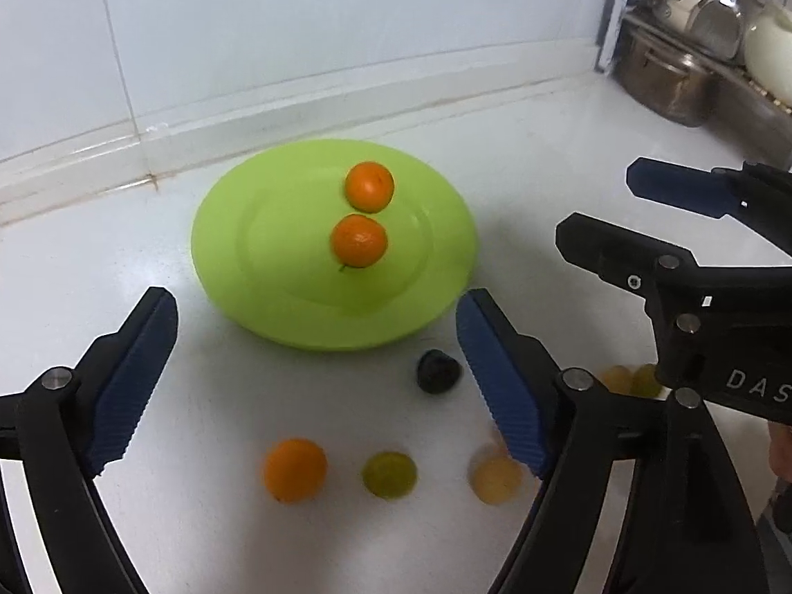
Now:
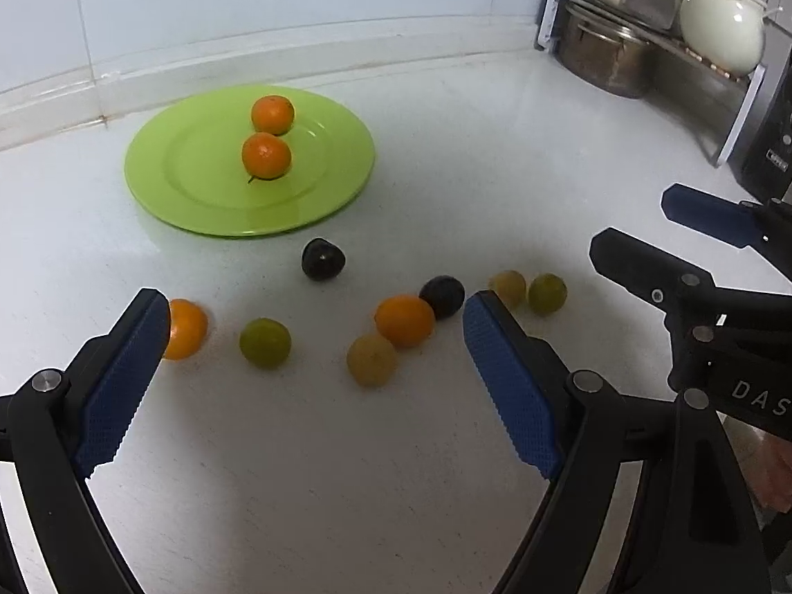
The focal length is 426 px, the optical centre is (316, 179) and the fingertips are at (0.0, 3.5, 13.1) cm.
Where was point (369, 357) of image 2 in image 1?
[501, 483]
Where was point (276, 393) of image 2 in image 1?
[396, 516]
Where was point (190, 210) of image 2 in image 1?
[275, 311]
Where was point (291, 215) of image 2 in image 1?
[397, 320]
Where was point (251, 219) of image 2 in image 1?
[347, 321]
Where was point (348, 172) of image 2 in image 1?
[451, 256]
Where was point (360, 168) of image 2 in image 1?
[465, 251]
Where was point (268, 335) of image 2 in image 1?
[394, 470]
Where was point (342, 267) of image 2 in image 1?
[460, 378]
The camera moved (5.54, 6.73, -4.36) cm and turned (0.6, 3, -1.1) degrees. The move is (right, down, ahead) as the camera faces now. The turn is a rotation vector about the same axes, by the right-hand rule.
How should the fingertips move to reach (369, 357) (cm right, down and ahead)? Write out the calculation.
Same point in image 1: (501, 483)
Lens distortion: too large to triangulate
Estimated depth ~ 21.2 cm
Right of the camera ~ 2.8 cm
Down from the camera ~ 9.5 cm
From the fingertips = (right, down, depth) - fingertips = (2.8, 9.5, 21.2) - (0.0, 3.5, 13.1) = (2.8, 6.0, 8.1) cm
If I closed now, would that point be between the fingertips? no
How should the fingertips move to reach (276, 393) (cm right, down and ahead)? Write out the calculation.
Same point in image 1: (396, 516)
Lens distortion: too large to triangulate
Estimated depth ~ 21.4 cm
Right of the camera ~ -2.2 cm
Down from the camera ~ 11.8 cm
From the fingertips = (right, down, depth) - fingertips = (-2.2, 11.8, 21.4) - (0.0, 3.5, 13.1) = (-2.2, 8.3, 8.3) cm
If I closed now, would that point be between the fingertips? no
